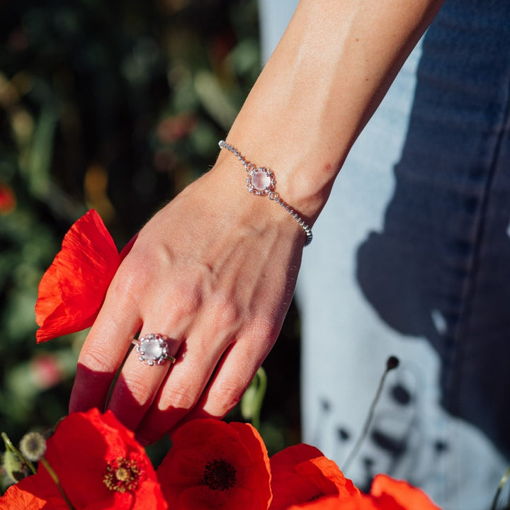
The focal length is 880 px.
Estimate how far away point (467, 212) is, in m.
0.549
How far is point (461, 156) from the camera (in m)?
0.530
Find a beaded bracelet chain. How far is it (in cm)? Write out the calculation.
Location: (265, 186)
Edges: (222, 140), (312, 237)
Size in pixels = √((312 − 222)² + (237 − 140)²) = 132 px
Physical size ≈ 6.4 cm
Depth = focal length × physical size ÷ size in pixels = 880 × 6.4 ÷ 132 = 42.7 cm
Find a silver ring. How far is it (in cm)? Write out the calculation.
Location: (153, 349)
Edges: (133, 340), (174, 360)
Size in pixels = √((174 − 133)² + (360 − 340)²) = 46 px
Physical size ≈ 2.0 cm
Depth = focal length × physical size ÷ size in pixels = 880 × 2.0 ÷ 46 = 38.3 cm
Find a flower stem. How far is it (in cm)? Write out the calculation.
Location: (369, 417)
Edges: (345, 471), (394, 356)
Size in pixels = √((394 − 345)² + (471 − 356)²) = 125 px
Physical size ≈ 6.1 cm
Depth = focal length × physical size ÷ size in pixels = 880 × 6.1 ÷ 125 = 42.9 cm
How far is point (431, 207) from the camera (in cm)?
56.3
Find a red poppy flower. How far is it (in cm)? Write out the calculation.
Location: (76, 279)
Edges: (49, 338), (102, 221)
Size in pixels = √((102 − 49)² + (338 − 221)²) = 128 px
Physical size ≈ 5.5 cm
Depth = focal length × physical size ÷ size in pixels = 880 × 5.5 ÷ 128 = 37.8 cm
